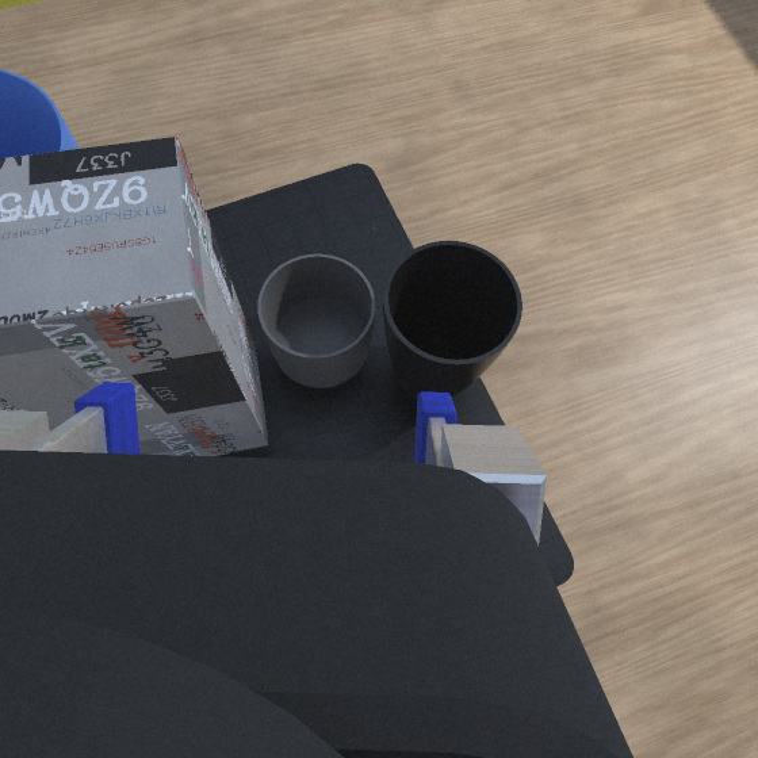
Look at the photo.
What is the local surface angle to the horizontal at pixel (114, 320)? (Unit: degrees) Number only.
90
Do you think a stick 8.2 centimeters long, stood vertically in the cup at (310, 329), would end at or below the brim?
no
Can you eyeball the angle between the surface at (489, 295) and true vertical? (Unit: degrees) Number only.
5
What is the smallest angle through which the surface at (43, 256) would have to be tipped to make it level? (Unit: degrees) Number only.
0
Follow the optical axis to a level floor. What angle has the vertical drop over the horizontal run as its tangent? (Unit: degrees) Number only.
69
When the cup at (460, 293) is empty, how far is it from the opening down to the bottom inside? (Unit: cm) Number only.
9.1
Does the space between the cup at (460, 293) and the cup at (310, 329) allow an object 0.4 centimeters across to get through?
yes
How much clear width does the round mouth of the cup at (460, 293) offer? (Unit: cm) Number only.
6.9
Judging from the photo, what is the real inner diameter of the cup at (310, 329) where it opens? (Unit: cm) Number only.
6.6
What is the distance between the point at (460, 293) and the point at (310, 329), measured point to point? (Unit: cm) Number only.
10.5
